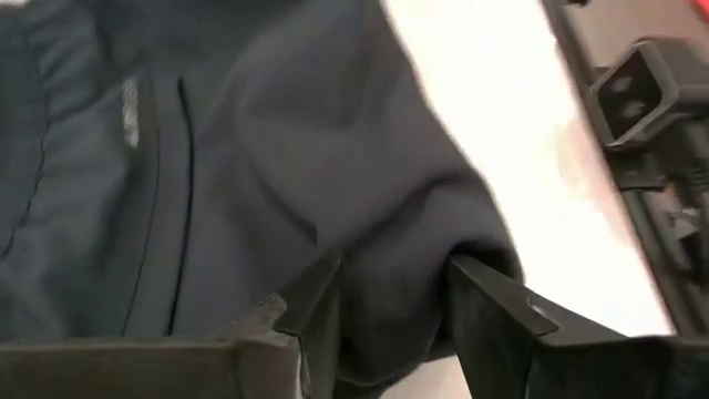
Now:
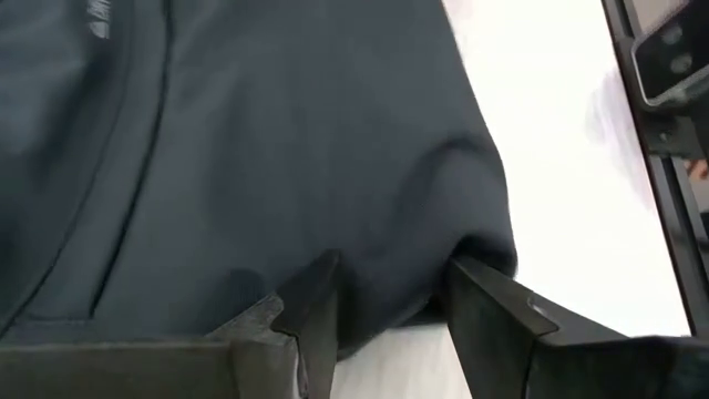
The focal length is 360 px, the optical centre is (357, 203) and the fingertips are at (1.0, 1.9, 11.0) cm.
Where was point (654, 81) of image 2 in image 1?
[613, 123]
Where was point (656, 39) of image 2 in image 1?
[608, 87]
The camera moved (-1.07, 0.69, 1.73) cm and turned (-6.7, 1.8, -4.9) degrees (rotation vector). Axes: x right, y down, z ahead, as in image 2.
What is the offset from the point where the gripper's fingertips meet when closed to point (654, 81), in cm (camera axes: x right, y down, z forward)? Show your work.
Match in image 1: (613, 123)
Lens distortion: small
Without the rotation = (613, 123) rotated by (6.7, -1.8, 4.9) degrees = (611, 102)
Disparity in x = 611 - 654 = -43 px
Pixels from centre = 611 - 357 = 254 px
Depth = (focal length × move right - pixels from centre × move ahead) / disparity = (360 × (-1.07) - 254 × 1.73) / (-43) = (-385.2 - 439.42) / (-43) = -824.62 / (-43) = 19.2 cm
Right of the camera ≈ 16.1 cm
Down from the camera ≈ -6.6 cm
Offset = (right, down, depth) - fingertips = (16.1, -6.6, 19.2) - (1.0, 1.9, 11.0) = (15.1, -8.5, 8.2) cm
If I closed now, would that point be between the fingertips? no
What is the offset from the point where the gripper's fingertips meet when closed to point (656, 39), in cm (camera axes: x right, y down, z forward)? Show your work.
Match in image 1: (608, 87)
Lens distortion: small
Without the rotation = (608, 87) rotated by (6.7, -1.8, 4.9) degrees = (612, 64)
Disparity in x = 612 - 656 = -44 px
Pixels from centre = 612 - 357 = 255 px
Depth = (focal length × move right - pixels from centre × move ahead) / disparity = (360 × (-1.07) - 255 × 1.73) / (-44) = (-385.2 - 441.15) / (-44) = -826.35 / (-44) = 18.8 cm
Right of the camera ≈ 15.8 cm
Down from the camera ≈ -8.7 cm
Offset = (right, down, depth) - fingertips = (15.8, -8.7, 18.8) - (1.0, 1.9, 11.0) = (14.8, -10.6, 7.8) cm
If I closed now, would that point be between the fingertips? no
